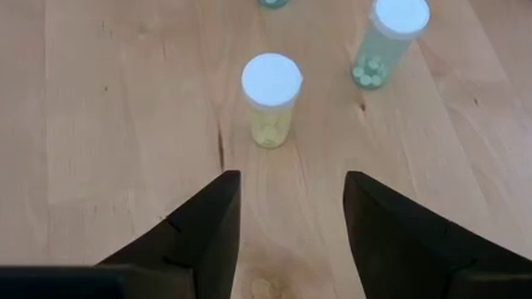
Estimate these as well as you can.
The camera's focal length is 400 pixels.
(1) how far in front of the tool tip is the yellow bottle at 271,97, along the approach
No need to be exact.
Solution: Approximately 0.08 m.
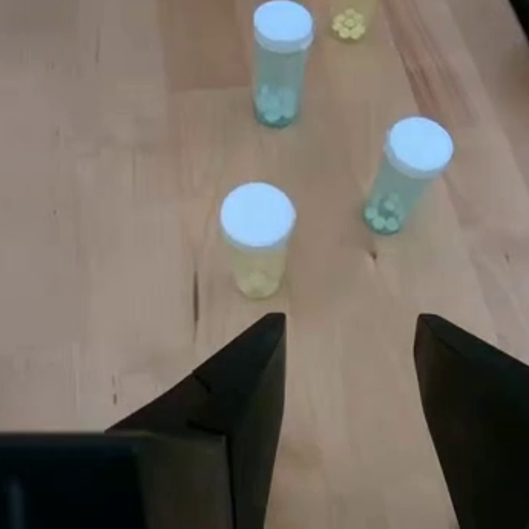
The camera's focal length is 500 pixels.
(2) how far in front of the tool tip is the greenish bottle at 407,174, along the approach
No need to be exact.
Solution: Approximately 0.11 m.
